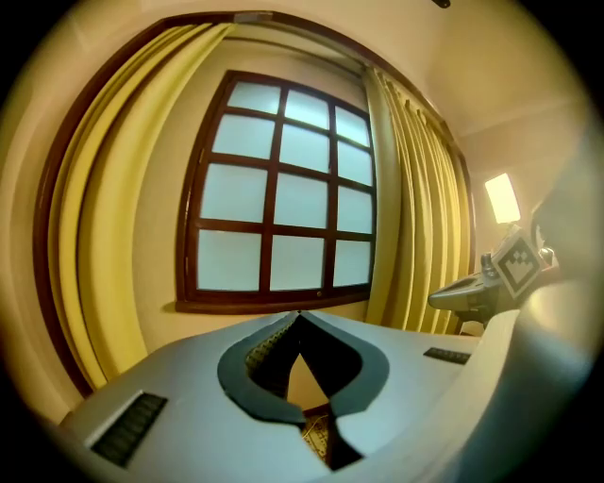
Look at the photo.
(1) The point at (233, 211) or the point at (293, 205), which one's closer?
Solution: The point at (233, 211)
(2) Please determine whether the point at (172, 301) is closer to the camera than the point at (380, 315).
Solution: Yes
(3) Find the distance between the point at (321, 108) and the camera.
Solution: Around 60.3 cm
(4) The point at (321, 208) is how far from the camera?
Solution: Around 59.3 cm
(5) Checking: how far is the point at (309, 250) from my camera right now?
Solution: Around 57.4 cm
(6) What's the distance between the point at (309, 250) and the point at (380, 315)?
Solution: Around 44.9 cm
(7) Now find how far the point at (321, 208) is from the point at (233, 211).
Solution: Around 35.0 cm
